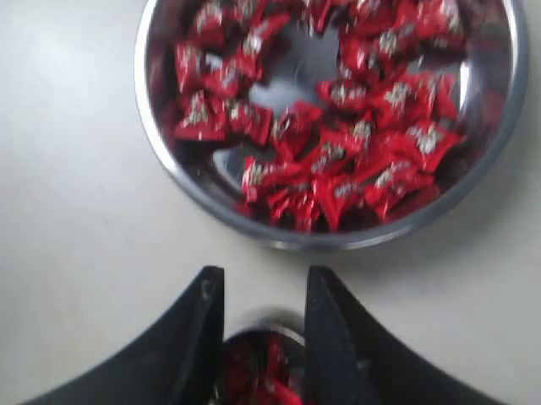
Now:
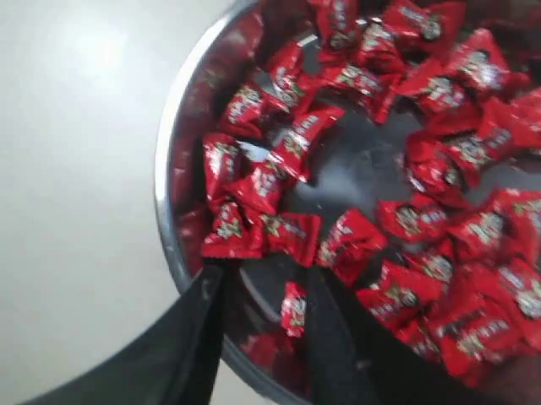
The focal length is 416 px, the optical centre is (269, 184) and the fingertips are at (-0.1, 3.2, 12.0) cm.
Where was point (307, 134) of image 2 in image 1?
[260, 38]
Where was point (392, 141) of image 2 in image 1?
[328, 45]
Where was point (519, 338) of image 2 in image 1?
[417, 170]
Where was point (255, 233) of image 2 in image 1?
[219, 117]
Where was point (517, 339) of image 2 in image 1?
[415, 171]
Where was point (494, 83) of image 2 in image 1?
out of view
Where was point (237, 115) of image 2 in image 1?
[202, 25]
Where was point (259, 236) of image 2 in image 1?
[222, 119]
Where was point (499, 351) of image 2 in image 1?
[402, 182]
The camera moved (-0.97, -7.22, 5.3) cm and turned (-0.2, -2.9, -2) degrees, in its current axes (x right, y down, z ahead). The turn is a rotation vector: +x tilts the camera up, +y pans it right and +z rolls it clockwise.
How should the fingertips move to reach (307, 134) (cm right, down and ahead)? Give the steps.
Same point in image 1: (260, 38)
Lens distortion: small
Without the rotation = (260, 38) rotated by (0.2, 2.9, 2) degrees = (286, 36)
Parallax in y = 36 - 134 = -98 px
Pixels from centre = 36 - 184 = -148 px
Depth = (focal length · move down - pixels from centre · move ahead) / parallax = (416 · (-7.22) - (-148) · 5.3) / (-98) = (-3003.52 - (-784.4)) / (-98) = -2219.12 / (-98) = 22.6 cm
Right of the camera = (x - centre x) · depth / focal length = (307 - 269) · 22.6 / 416 = 2.1 cm
Down from the camera = (y - centre y) · depth / focal length = (134 - 184) · 22.6 / 416 = -2.7 cm
Offset = (right, down, depth) - fingertips = (2.1, -2.7, 22.6) - (-0.1, 3.2, 12.0) = (2.2, -5.9, 10.6) cm
If I closed now, would that point be between the fingertips? no
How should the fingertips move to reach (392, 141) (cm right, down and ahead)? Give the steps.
Same point in image 1: (328, 45)
Lens distortion: small
Without the rotation = (328, 45) rotated by (0.2, 2.9, 2) degrees = (355, 45)
Parallax in y = 45 - 141 = -96 px
Pixels from centre = 45 - 184 = -139 px
Depth = (focal length · move down - pixels from centre · move ahead) / parallax = (416 · (-7.22) - (-139) · 5.3) / (-96) = (-3003.52 - (-736.7)) / (-96) = -2266.82 / (-96) = 23.6 cm
Right of the camera = (x - centre x) · depth / focal length = (392 - 269) · 23.6 / 416 = 7.0 cm
Down from the camera = (y - centre y) · depth / focal length = (141 - 184) · 23.6 / 416 = -2.4 cm
Offset = (right, down, depth) - fingertips = (7.0, -2.4, 23.6) - (-0.1, 3.2, 12.0) = (7.1, -5.6, 11.6) cm
If I closed now, would that point be between the fingertips? no
